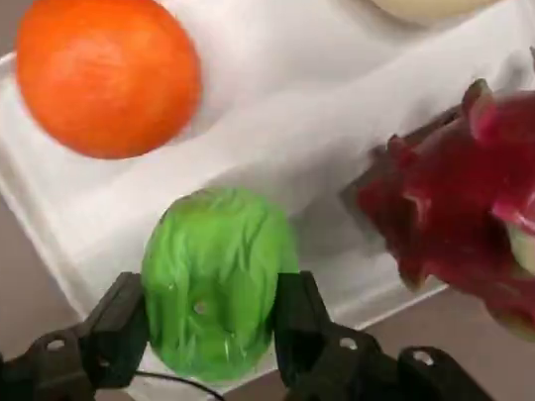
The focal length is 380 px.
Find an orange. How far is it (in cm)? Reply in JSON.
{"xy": [108, 69], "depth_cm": 13.4}
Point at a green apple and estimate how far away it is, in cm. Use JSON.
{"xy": [215, 278], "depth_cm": 12.0}
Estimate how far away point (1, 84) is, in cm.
20.0
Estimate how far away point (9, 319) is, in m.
0.223
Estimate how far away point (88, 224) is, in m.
0.214
